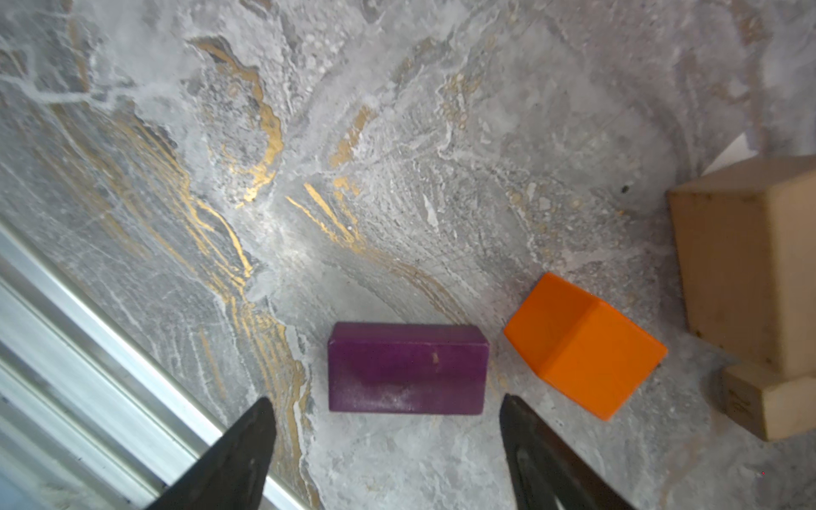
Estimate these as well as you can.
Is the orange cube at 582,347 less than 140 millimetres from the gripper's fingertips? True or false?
True
